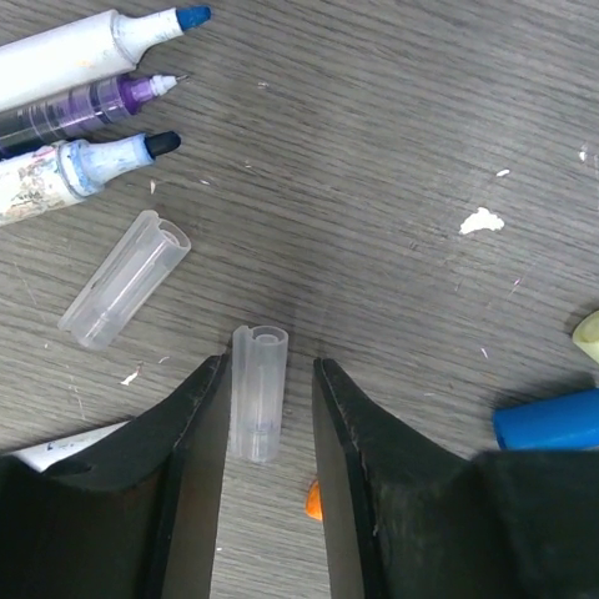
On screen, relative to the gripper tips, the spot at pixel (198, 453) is lower.
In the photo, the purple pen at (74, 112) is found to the left of the gripper.
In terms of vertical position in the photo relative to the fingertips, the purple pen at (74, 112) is further up.
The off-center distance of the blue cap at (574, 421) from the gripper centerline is 8.2cm to the right.
